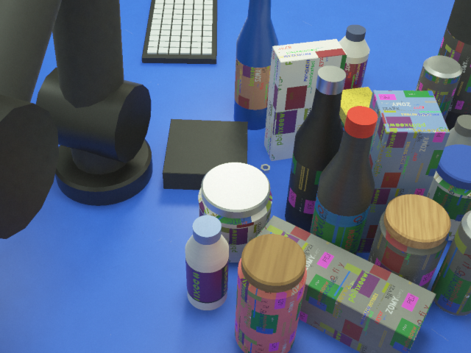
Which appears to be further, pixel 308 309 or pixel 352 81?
pixel 352 81

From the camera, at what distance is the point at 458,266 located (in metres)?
0.65

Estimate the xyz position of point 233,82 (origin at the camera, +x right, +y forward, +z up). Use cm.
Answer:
(-0.3, 101.3, 15.8)

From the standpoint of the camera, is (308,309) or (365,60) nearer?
(308,309)

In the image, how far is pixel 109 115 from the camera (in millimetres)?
717

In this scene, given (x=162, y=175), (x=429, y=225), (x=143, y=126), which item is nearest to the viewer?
(x=429, y=225)

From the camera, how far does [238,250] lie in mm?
721

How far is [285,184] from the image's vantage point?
0.84 m

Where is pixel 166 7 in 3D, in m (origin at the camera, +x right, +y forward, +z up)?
(-0.132, 1.151, 0.324)

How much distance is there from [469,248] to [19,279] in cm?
51.2

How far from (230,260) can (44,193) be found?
309mm

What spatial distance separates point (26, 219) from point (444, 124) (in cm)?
42.4

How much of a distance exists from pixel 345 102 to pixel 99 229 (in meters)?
0.42

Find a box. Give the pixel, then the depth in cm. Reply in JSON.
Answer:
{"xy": [294, 90], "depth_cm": 79.4}

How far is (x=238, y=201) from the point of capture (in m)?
0.69

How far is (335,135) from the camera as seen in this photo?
676 millimetres

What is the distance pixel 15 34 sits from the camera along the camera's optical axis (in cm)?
45.8

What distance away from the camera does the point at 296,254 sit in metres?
0.58
